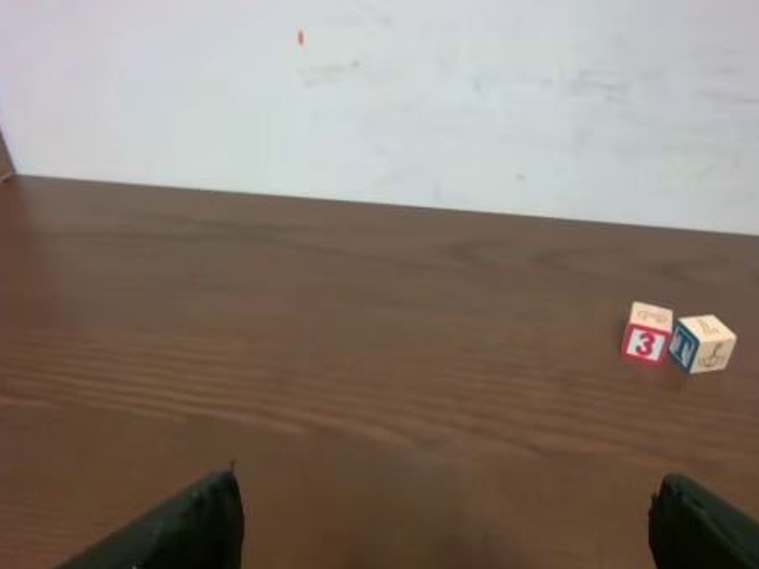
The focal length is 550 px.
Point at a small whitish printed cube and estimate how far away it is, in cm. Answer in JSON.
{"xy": [703, 338], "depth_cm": 37.2}
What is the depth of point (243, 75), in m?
0.549
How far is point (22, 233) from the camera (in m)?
0.518
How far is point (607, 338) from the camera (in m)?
0.419
